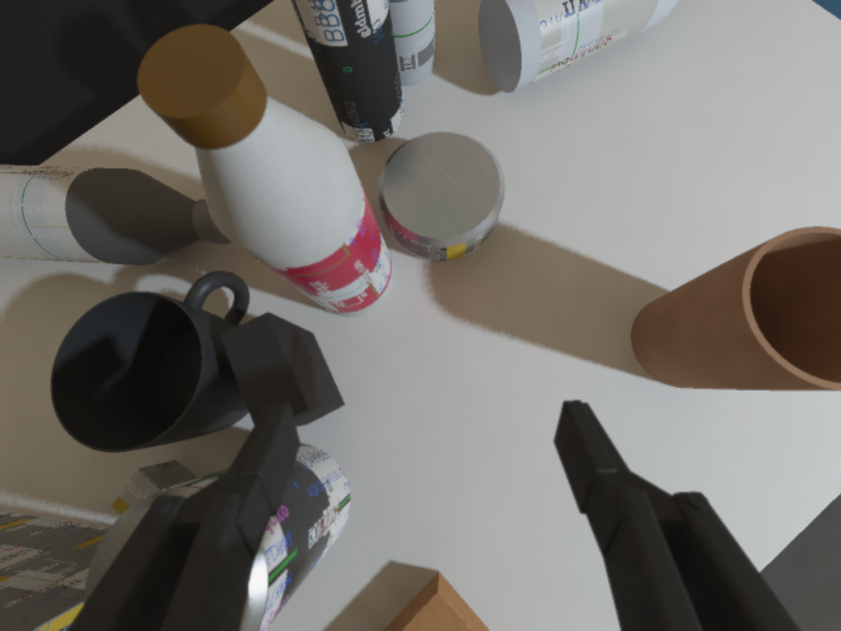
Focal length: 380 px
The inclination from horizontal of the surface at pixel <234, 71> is 0 deg.
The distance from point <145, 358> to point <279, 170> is 20.5 cm.
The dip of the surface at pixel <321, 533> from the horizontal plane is 90 deg.
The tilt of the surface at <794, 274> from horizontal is 88 deg.
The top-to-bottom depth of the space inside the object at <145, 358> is 6.9 cm.
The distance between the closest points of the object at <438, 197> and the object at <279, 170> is 0.9 cm.
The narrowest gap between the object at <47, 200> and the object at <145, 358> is 3.0 cm.
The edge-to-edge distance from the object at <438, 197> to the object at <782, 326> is 11.1 cm.
